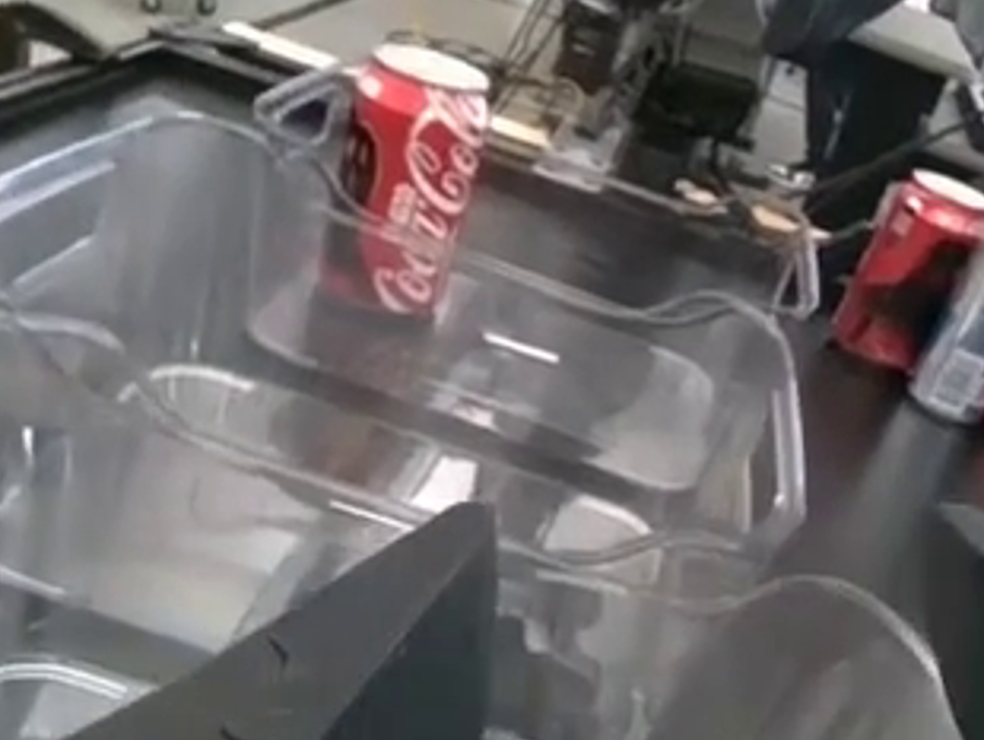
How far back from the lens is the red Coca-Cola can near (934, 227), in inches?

25.0 inches

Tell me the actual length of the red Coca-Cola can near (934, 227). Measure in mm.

124 millimeters

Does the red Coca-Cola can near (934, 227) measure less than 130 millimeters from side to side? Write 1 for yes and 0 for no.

1

